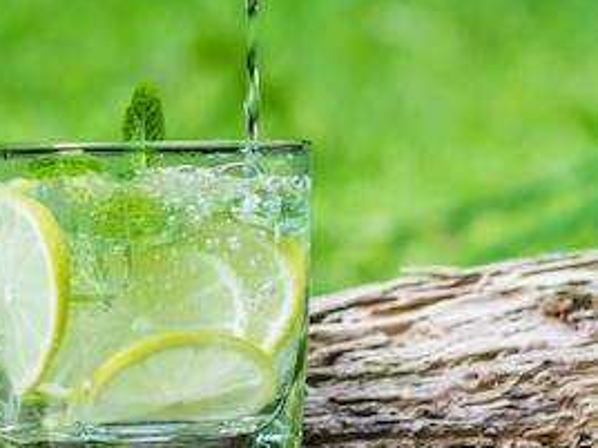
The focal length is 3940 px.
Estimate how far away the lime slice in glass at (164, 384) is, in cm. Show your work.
Opposite edges: (77, 398), (276, 390)
Real span ≈ 5.0 cm
Span in the image = √((276 − 77)² + (398 − 390)²) = 199 px
Depth = focal length × real span / span in the image = 3940 × 5.0 / 199 = 99.0 cm
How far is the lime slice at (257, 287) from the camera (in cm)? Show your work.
Opposite edges: (267, 238), (267, 355)
Real span ≈ 3.0 cm
Span in the image = 355 − 238 = 117 px
Depth = focal length × real span / span in the image = 3940 × 3.0 / 117 = 101.0 cm
